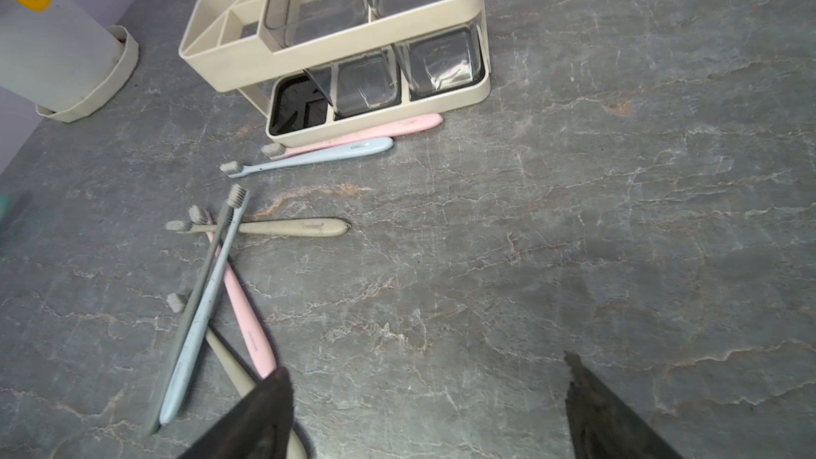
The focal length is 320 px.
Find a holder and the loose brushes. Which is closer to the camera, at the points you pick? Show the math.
Holder: pixel (345, 50), depth ≈ 23.8 cm
Loose brushes: pixel (212, 288), depth ≈ 27.5 cm
Compare the depths: 23.8 < 27.5
Answer: holder
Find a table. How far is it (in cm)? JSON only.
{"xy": [658, 177], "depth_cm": 23.3}
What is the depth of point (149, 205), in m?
0.356
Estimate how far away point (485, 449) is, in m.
0.196
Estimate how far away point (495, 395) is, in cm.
20.5
